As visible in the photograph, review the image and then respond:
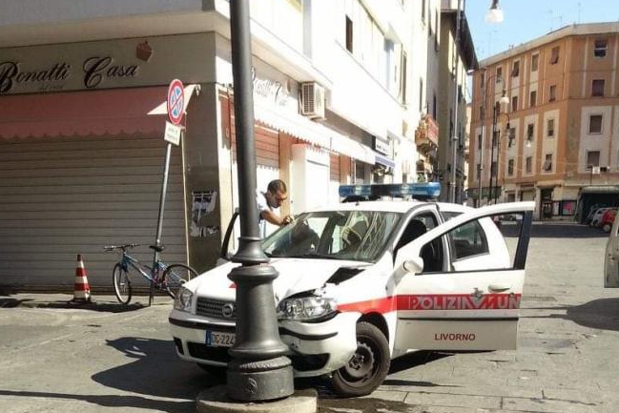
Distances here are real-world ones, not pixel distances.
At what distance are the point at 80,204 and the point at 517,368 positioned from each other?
8.00m

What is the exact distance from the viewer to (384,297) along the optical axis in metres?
4.47

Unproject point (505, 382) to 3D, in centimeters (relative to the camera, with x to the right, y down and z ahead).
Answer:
(179, 160, 483)

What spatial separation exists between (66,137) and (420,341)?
7.81 metres

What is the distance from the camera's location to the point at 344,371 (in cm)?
440

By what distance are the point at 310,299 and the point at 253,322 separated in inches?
18.9

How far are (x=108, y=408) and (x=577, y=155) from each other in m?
57.2

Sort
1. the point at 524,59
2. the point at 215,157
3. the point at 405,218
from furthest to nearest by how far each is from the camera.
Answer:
the point at 524,59
the point at 215,157
the point at 405,218

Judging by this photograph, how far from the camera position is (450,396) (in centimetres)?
448

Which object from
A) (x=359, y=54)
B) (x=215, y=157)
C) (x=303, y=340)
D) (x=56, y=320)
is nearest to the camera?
(x=303, y=340)

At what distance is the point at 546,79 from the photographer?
5595 centimetres

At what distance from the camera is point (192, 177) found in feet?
30.1

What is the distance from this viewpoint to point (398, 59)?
22093mm

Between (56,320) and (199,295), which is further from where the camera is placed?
(56,320)

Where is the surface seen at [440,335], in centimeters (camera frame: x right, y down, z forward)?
(114, 112, 462)

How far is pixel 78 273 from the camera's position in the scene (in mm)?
8548

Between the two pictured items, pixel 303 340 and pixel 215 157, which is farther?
pixel 215 157

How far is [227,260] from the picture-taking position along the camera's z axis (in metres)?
5.18

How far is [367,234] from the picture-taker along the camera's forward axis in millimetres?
5088

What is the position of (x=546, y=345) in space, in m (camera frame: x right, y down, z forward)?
(2.71, 1.59, 6.06)

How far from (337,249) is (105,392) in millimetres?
2408

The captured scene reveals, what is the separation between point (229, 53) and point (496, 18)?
12.5 meters

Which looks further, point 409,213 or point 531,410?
point 409,213
